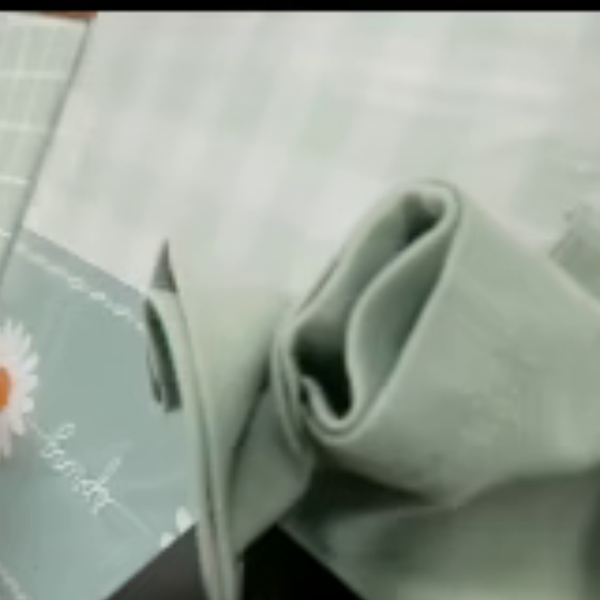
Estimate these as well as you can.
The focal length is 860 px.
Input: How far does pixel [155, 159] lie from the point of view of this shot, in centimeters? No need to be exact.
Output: 62 cm from the camera.
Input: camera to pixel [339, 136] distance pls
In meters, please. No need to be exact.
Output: Close to 0.50 m.
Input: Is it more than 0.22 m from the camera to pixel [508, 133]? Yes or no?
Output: yes
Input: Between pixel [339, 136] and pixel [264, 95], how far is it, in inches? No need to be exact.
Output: It's about 3 in.
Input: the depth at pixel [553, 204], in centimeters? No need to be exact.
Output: 40 cm, roughly.
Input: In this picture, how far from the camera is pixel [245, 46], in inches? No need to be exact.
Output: The depth is 23 in.
